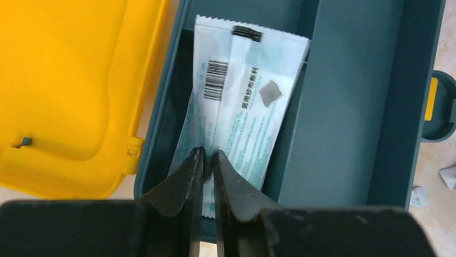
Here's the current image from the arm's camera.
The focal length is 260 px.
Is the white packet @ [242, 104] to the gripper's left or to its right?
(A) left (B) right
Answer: (B) right
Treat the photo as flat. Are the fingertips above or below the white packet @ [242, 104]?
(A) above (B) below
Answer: (B) below
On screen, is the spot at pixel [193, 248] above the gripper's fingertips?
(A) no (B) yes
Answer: (A) no
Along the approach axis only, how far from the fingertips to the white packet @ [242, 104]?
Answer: 1.6 cm.
